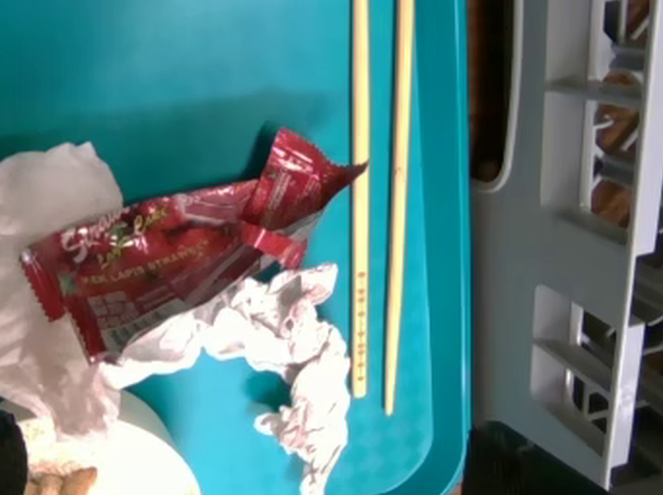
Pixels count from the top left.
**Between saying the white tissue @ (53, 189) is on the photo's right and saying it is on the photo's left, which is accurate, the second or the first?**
the second

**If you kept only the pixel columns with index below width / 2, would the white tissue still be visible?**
yes

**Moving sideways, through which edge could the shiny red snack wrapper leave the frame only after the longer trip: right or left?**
right

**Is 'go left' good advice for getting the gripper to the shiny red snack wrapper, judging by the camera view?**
yes

